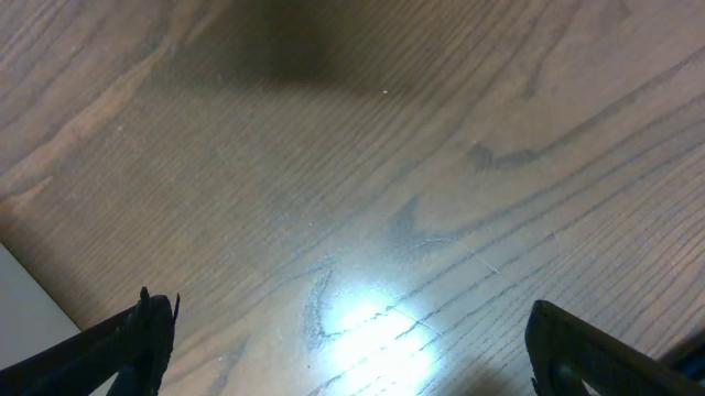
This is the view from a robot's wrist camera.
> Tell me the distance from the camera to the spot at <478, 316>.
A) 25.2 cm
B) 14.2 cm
A
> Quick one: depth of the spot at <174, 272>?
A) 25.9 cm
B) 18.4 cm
A
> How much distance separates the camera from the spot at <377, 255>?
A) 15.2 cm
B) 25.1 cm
B
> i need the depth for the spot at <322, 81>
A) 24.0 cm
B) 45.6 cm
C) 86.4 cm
A
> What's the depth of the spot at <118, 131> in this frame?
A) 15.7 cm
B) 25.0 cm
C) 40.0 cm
B
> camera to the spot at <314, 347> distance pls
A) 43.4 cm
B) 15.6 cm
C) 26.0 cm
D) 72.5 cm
C
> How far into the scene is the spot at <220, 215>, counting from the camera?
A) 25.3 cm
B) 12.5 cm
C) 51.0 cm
A
